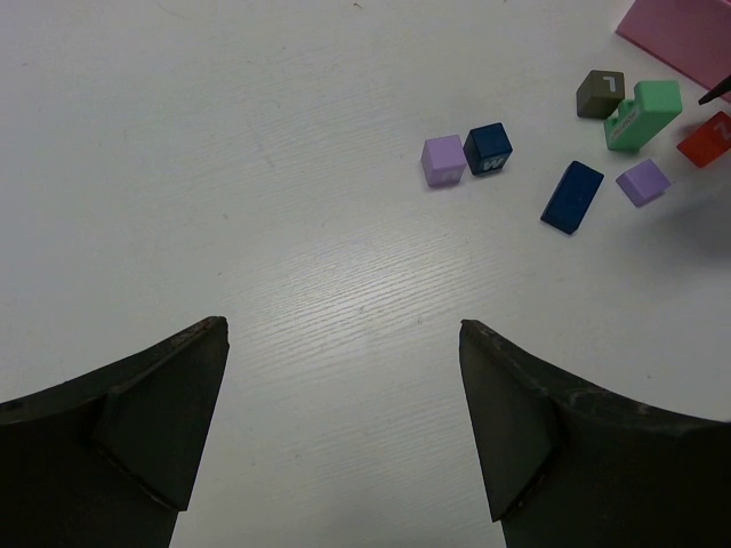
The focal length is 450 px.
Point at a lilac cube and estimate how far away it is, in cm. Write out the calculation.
Location: (444, 160)
Edges: (439, 137), (448, 185)
Size in the image = √((448 - 439)² + (185 - 137)²) = 49 px
Real size ≈ 4.3 cm
Depth = focal length × real size / size in the image = 450 × 4.3 / 49 = 39.5 cm
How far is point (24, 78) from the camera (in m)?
0.44
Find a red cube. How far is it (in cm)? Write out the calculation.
Location: (707, 137)
Edges: (699, 126), (721, 156)
Size in the image = √((721 - 699)² + (156 - 126)²) = 37 px
Real size ≈ 3.2 cm
Depth = focal length × real size / size in the image = 450 × 3.2 / 37 = 38.9 cm
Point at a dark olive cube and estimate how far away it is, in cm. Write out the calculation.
Location: (600, 94)
Edges: (600, 71), (600, 119)
Size in the image = 119 - 71 = 48 px
Real size ≈ 4.1 cm
Depth = focal length × real size / size in the image = 450 × 4.1 / 48 = 38.4 cm
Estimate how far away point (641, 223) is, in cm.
39.0
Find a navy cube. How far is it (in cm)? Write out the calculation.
Location: (488, 147)
Edges: (480, 127), (495, 172)
Size in the image = √((495 - 480)² + (172 - 127)²) = 47 px
Real size ≈ 4.2 cm
Depth = focal length × real size / size in the image = 450 × 4.2 / 47 = 40.2 cm
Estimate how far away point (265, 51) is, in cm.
44.2
